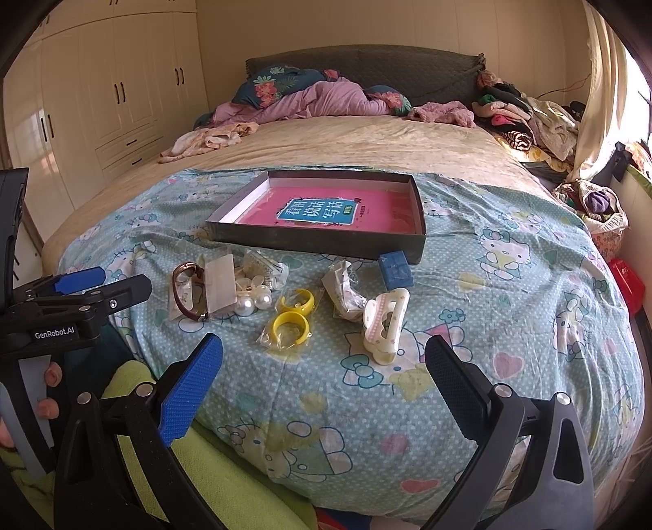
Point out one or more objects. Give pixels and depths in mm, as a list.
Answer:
- bed (326, 146): 754 mm
- small blue box (395, 270): 265 mm
- brown-strap watch (186, 292): 279 mm
- shallow dark box (322, 245): 309 mm

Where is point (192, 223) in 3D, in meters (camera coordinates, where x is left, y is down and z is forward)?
(0.250, -0.084, 0.428)

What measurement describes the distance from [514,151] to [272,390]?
67.15 inches

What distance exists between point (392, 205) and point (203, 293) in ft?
1.087

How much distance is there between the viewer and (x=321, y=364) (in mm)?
213

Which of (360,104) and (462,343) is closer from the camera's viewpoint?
(462,343)

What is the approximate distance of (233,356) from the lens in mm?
222

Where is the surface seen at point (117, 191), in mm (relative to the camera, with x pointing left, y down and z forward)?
(903, -335, 776)

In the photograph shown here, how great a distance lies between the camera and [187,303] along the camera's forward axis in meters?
0.266

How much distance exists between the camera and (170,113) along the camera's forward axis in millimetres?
1898

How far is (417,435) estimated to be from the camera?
16.0 cm

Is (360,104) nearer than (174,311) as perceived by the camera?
No

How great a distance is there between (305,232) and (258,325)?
12.4 cm

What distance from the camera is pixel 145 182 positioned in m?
0.766

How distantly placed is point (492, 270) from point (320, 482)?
307mm

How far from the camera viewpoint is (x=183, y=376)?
75 millimetres

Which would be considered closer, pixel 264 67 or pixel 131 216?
pixel 131 216

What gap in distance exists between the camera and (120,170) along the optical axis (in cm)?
157.6
